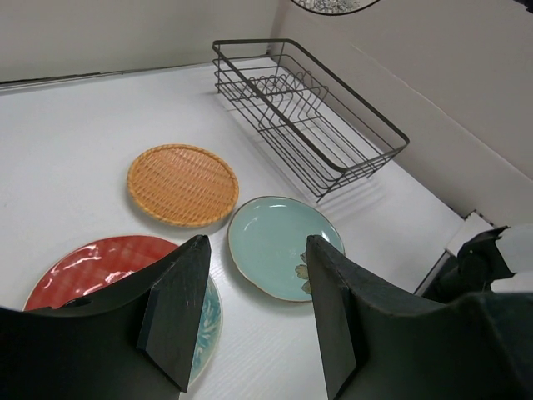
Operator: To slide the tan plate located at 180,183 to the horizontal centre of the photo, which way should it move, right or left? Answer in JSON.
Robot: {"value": "right"}
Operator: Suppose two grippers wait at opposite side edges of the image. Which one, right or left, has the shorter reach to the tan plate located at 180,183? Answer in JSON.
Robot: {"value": "left"}
